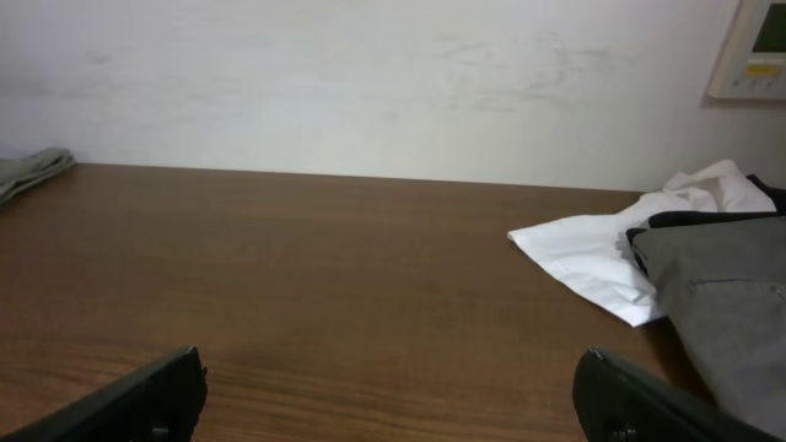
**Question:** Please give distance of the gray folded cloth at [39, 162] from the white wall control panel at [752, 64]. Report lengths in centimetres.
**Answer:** ~103.4 centimeters.

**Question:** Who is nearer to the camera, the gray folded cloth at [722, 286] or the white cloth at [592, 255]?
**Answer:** The gray folded cloth.

